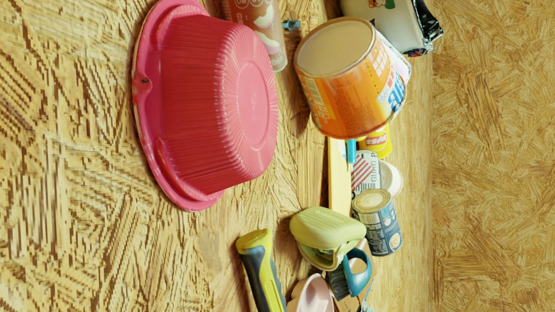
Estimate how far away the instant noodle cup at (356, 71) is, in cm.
83.5
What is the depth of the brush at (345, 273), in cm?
91.8
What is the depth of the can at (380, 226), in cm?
110.2
